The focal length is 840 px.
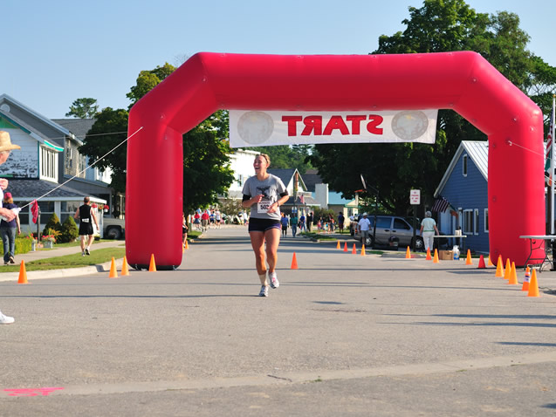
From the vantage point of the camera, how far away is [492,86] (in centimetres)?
1829

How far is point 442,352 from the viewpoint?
7078mm

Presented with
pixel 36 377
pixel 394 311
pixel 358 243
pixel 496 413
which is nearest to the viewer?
pixel 496 413

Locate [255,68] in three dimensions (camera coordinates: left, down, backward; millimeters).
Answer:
(478, -2950, -17606)

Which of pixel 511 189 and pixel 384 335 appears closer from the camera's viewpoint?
pixel 384 335

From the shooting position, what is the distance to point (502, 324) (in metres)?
9.13

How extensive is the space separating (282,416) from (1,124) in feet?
147

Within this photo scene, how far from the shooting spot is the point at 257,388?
18.1 ft

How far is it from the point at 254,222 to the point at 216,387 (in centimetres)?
627

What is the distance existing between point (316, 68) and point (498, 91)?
4.09m

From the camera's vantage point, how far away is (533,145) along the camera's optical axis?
61.5ft

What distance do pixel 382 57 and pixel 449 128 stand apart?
30018 mm

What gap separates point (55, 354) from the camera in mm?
6678

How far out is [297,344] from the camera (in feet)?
24.3

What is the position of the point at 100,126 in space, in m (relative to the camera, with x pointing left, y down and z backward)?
(10.79, -4.97, -50.82)

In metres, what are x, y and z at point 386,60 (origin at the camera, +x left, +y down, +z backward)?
(-2.33, -3.18, -17.99)

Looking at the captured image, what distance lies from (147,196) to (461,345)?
1142 centimetres

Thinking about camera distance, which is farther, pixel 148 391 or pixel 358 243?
pixel 358 243

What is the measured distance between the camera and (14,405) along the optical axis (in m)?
4.97

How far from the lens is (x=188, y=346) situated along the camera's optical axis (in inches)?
284

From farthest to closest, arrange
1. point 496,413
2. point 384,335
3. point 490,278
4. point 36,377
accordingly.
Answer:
1. point 490,278
2. point 384,335
3. point 36,377
4. point 496,413

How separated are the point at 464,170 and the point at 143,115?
26602mm

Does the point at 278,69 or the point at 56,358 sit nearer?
the point at 56,358
